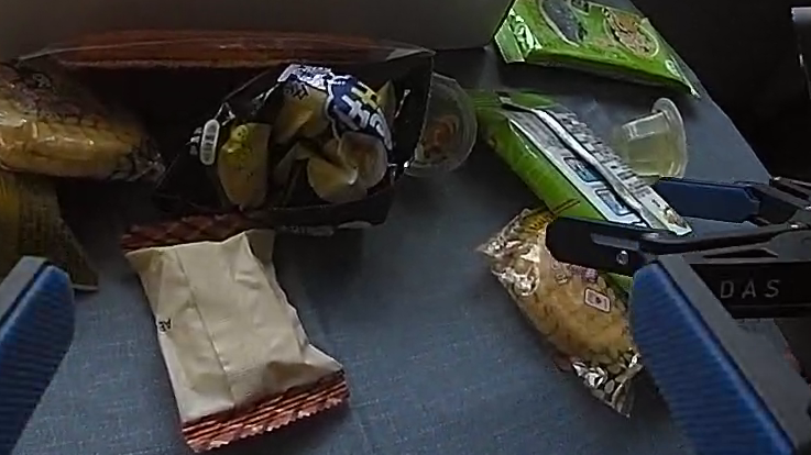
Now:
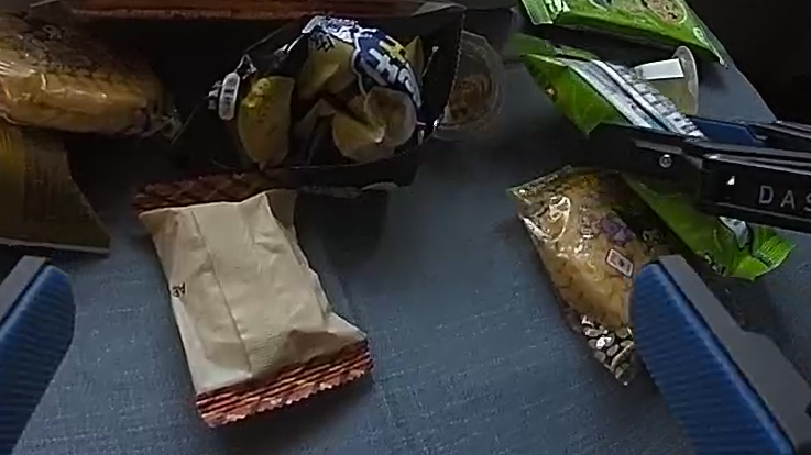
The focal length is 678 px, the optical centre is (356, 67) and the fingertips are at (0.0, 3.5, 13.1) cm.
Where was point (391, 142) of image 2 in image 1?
[364, 183]
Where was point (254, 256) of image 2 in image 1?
[235, 293]
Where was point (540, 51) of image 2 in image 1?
[507, 95]
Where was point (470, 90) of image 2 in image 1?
[442, 130]
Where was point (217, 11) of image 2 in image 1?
[197, 61]
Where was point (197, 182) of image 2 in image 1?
[180, 223]
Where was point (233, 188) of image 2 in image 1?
[215, 228]
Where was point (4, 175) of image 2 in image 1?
out of view
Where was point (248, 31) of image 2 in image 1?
[227, 79]
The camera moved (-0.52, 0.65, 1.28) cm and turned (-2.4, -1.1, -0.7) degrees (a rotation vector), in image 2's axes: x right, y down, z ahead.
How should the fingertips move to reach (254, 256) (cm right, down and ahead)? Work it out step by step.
Same point in image 1: (235, 293)
Lens distortion: small
Without the rotation = (235, 293) rotated by (2.4, 1.1, 0.7) degrees = (247, 260)
Parallax in x = 247 - 254 = -7 px, too small to triangulate
Depth ≈ 20.1 cm
Right of the camera ≈ -3.1 cm
Down from the camera ≈ 5.8 cm
Offset = (right, down, depth) - fingertips = (-3.1, 5.8, 20.1) - (0.0, 3.5, 13.1) = (-3.1, 2.3, 7.0) cm
Between the fingers? no
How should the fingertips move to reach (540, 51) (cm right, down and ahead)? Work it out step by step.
Same point in image 1: (507, 95)
Lens distortion: too large to triangulate
Depth ≈ 29.7 cm
Right of the camera ≈ 8.3 cm
Down from the camera ≈ -0.7 cm
Offset = (right, down, depth) - fingertips = (8.3, -0.7, 29.7) - (0.0, 3.5, 13.1) = (8.3, -4.2, 16.6) cm
Between the fingers? no
